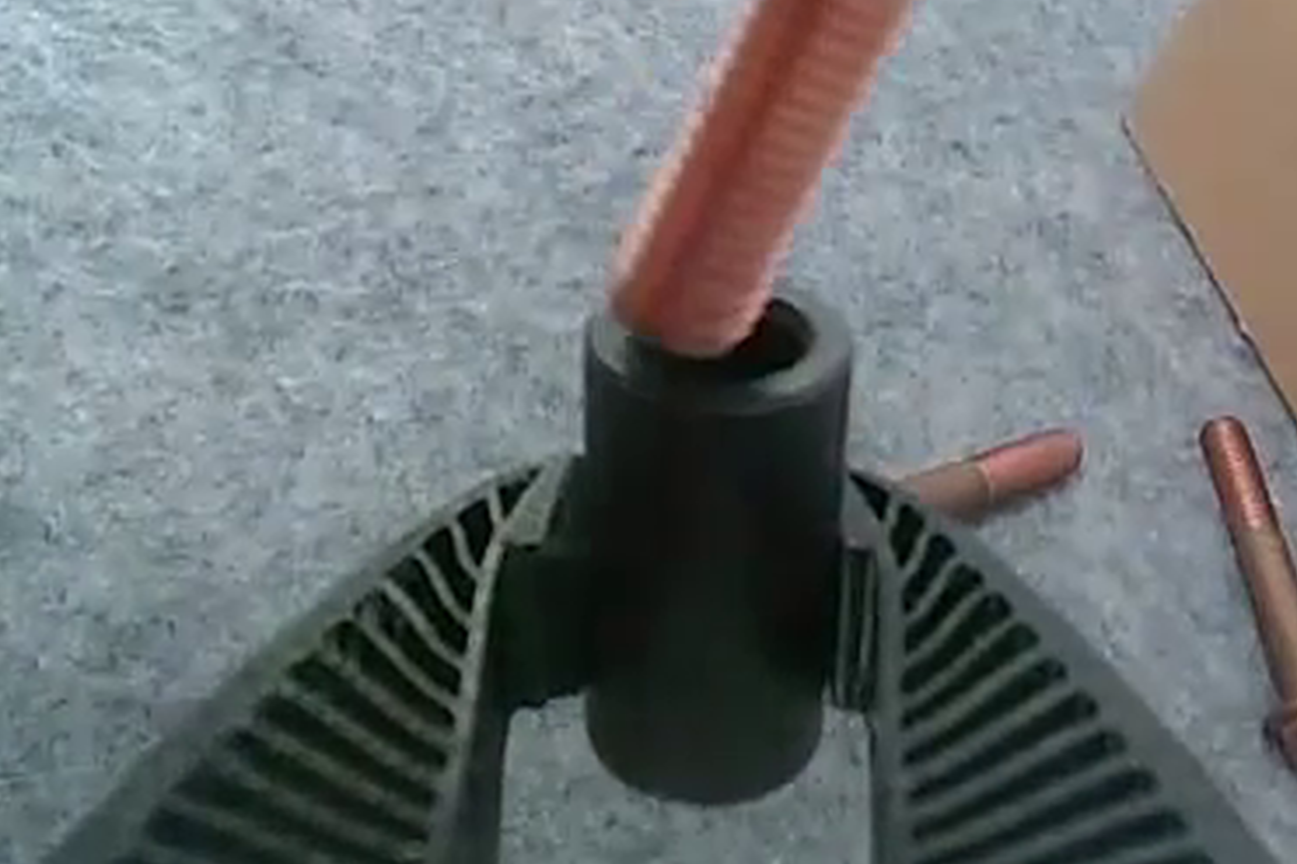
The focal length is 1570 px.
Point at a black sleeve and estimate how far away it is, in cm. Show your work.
Position in the image: (714, 557)
Opposite edges: (548, 533), (840, 559)
Span in the image = √((840 − 548)² + (559 − 533)²) = 293 px
True span ≈ 2.2 cm
Distance = focal length × true span / span in the image = 1570 × 2.2 / 293 = 11.8 cm
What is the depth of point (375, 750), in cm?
9.2
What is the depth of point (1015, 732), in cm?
9.5
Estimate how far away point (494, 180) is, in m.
0.316
